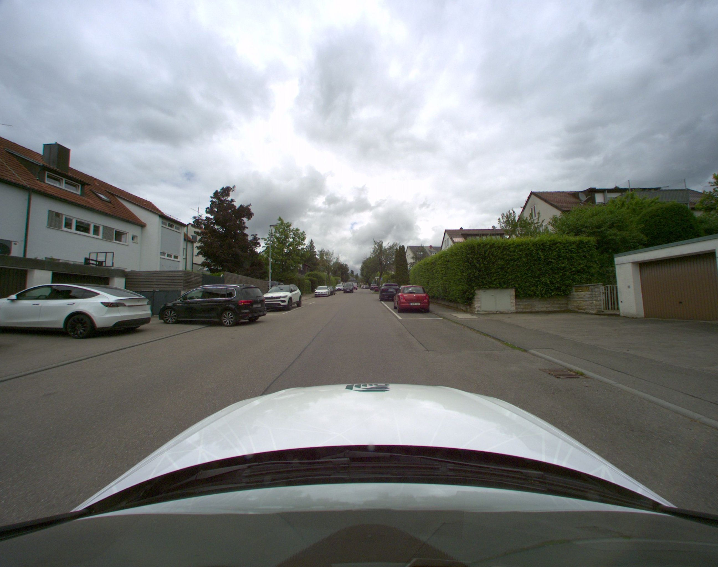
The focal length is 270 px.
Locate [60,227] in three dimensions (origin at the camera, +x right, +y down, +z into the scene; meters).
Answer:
(-18.25, -3.21, 16.18)

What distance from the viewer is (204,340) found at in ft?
25.9

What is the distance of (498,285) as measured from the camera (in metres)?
13.3

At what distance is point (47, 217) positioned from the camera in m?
15.5

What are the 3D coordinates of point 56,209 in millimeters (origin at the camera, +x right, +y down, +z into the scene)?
(-18261, -4235, 15939)

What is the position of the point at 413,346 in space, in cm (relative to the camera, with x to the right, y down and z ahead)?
(122, 158, 663)

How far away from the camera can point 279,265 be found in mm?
34018

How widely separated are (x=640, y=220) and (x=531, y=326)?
12.9 metres

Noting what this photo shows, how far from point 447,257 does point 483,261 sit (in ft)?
7.90

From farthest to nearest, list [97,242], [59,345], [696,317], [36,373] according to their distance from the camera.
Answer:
[97,242] → [696,317] → [59,345] → [36,373]

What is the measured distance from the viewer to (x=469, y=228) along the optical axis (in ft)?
172

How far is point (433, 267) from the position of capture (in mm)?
18726

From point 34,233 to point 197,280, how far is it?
921cm

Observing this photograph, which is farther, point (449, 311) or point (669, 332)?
point (449, 311)

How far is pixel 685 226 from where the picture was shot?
14.1 meters

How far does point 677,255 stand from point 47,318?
2048 cm

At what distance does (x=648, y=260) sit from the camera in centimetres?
1018

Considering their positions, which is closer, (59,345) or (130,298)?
(59,345)

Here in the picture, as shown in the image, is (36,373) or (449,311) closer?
(36,373)

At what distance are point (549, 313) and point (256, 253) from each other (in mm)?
30362

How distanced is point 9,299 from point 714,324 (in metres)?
21.3

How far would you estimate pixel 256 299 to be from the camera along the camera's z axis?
10953 millimetres

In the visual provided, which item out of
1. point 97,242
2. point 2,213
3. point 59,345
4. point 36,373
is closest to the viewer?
point 36,373
